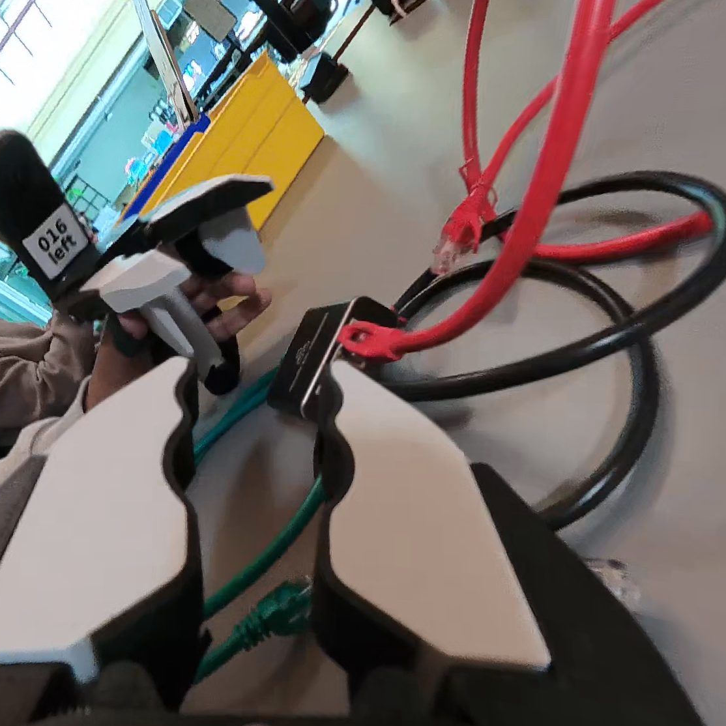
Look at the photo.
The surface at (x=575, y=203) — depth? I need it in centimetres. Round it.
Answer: 23
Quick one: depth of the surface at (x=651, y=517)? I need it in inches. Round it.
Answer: 5
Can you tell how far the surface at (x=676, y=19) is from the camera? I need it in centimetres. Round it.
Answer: 26
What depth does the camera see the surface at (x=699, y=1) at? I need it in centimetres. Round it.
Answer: 25
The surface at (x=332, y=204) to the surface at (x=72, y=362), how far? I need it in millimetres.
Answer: 786
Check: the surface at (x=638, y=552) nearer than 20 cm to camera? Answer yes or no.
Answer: yes
